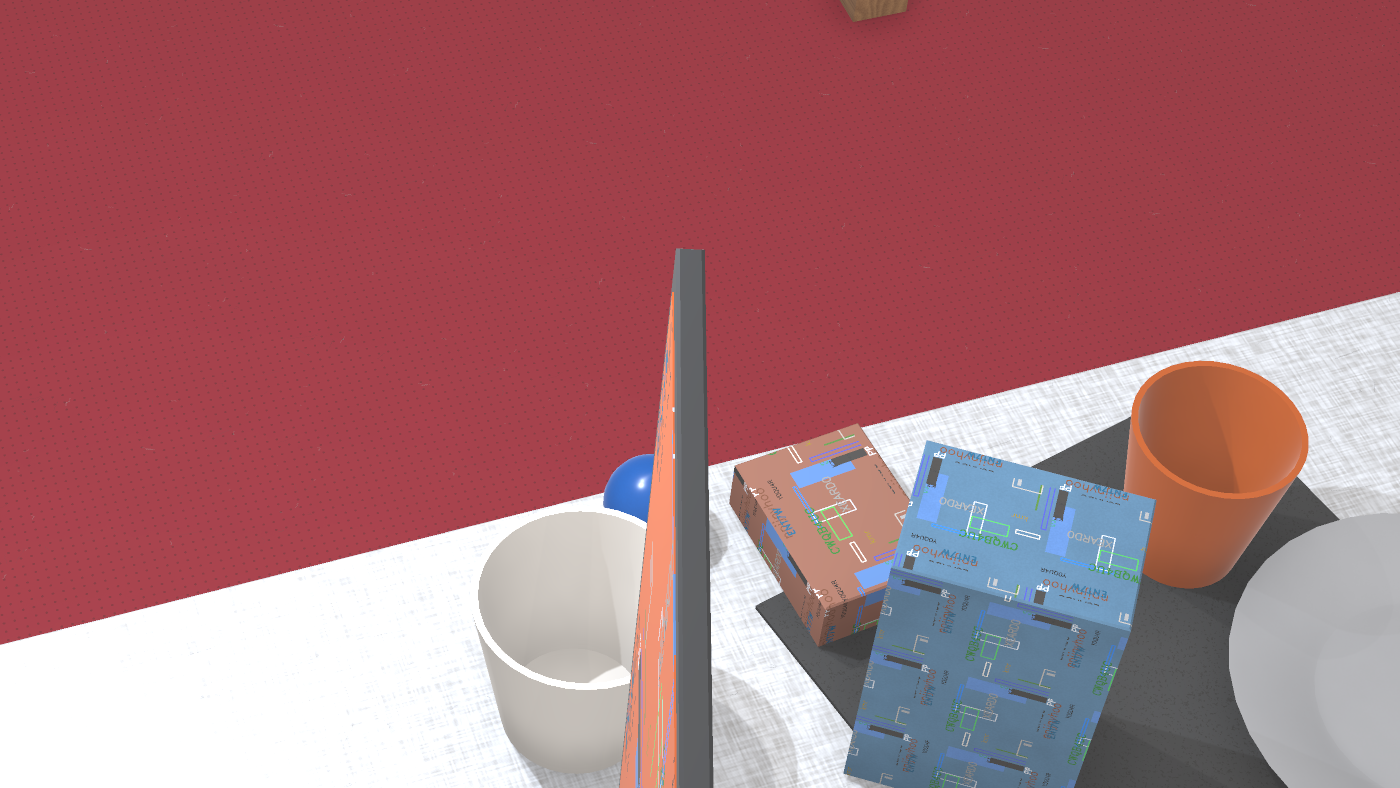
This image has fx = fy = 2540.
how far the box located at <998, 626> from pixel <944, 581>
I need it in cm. 3.0 centimetres
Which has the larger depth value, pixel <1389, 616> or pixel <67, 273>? pixel <67, 273>
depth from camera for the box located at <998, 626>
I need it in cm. 96.1 centimetres
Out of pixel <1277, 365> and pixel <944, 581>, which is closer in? pixel <944, 581>
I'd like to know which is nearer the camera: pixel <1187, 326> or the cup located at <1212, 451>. the cup located at <1212, 451>
